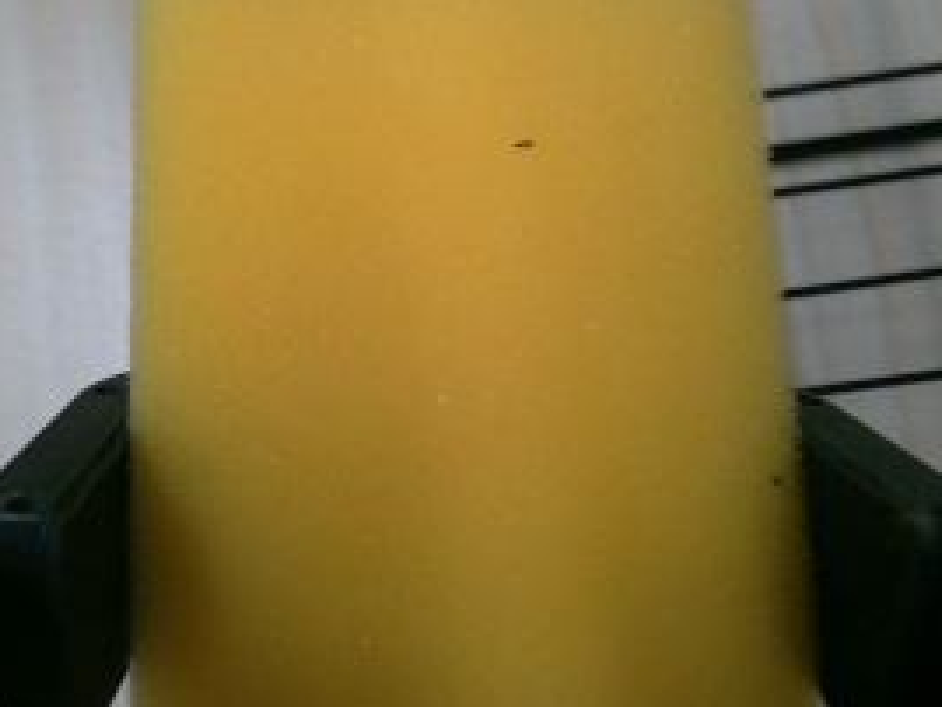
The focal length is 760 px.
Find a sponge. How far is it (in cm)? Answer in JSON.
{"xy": [449, 327], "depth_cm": 6.6}
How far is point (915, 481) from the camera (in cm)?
6.5
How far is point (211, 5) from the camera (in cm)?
7.2
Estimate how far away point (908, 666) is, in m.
0.06
